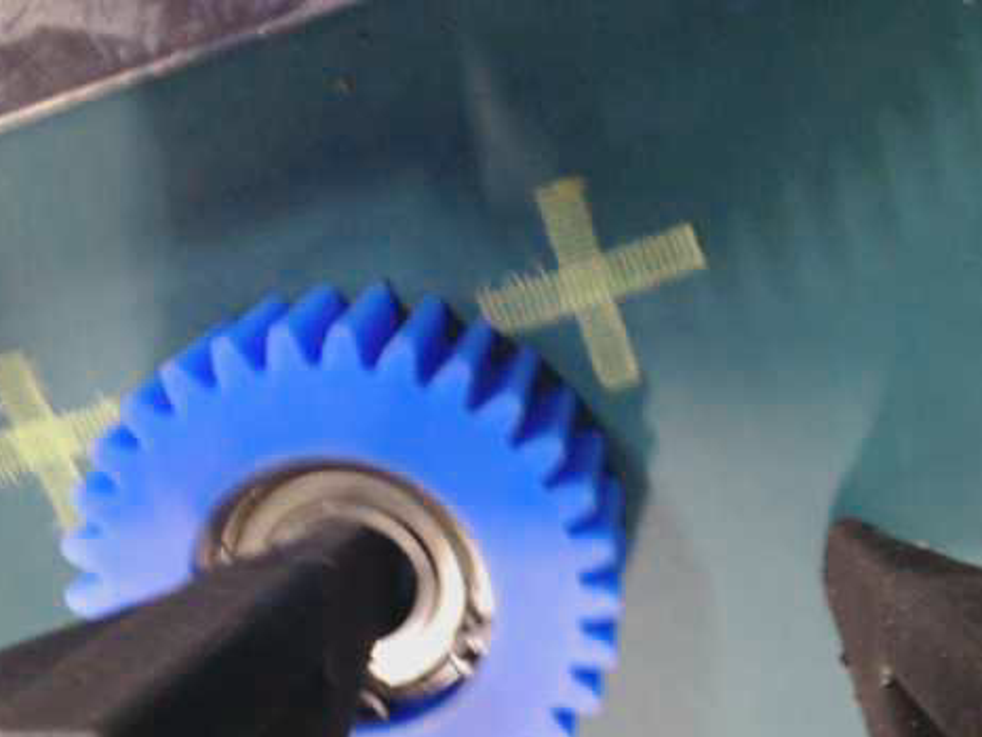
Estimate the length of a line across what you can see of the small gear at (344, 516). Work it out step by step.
True size ≈ 6.4 cm
Opposite edges: (164, 362), (580, 719)
Size in the image = √((580 - 164)² + (719 - 362)²) = 548 px
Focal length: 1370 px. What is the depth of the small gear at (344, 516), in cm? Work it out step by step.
Distance from the camera = focal length · true size / size in the image = 1370 · 6.4 / 548 = 16.0 cm
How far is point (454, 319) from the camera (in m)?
0.157
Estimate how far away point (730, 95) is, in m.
0.145
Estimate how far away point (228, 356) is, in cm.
14.6
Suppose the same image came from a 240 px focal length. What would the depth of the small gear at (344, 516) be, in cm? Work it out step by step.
Distance from the camera = focal length · true size / size in the image = 240 · 6.4 / 548 = 2.8 cm
